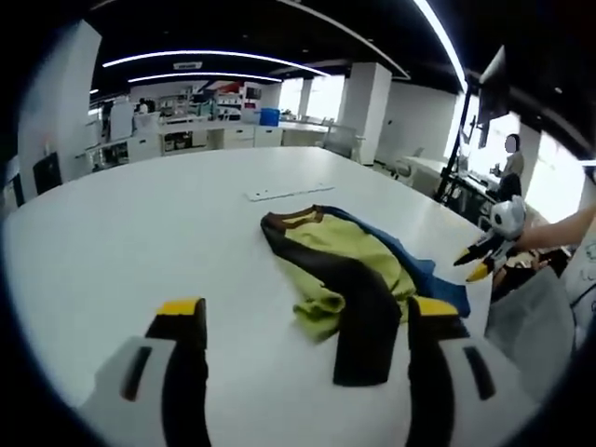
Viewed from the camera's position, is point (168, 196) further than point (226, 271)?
Yes

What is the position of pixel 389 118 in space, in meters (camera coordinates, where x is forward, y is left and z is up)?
(4.473, -2.259, 2.721)

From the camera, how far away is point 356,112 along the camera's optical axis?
3966mm

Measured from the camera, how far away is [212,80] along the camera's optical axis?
15.617ft

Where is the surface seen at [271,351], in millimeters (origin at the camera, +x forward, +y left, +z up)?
(185, 40, -151)

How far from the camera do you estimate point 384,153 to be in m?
4.888

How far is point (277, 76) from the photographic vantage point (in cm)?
567.7

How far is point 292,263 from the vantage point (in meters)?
0.295

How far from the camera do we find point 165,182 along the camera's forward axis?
50.8cm

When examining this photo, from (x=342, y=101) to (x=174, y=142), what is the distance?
442.1cm

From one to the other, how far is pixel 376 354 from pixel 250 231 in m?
0.306

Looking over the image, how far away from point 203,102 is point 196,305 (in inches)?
247.92

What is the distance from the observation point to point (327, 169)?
0.834m

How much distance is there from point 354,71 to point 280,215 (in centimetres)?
490.9

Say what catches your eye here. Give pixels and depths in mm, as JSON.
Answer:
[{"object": "bare white table", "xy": [140, 233], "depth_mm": 298}]

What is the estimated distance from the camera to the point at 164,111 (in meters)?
3.927

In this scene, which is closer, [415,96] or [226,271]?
[226,271]

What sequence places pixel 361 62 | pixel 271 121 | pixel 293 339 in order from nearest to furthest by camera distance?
pixel 293 339 → pixel 271 121 → pixel 361 62
